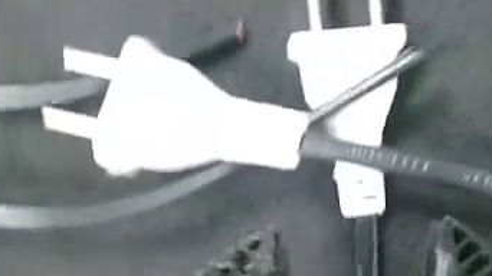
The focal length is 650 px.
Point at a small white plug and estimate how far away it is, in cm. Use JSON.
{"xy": [167, 121], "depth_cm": 13.2}
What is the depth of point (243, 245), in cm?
12.0
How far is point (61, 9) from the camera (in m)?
0.15
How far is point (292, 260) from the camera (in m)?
0.14
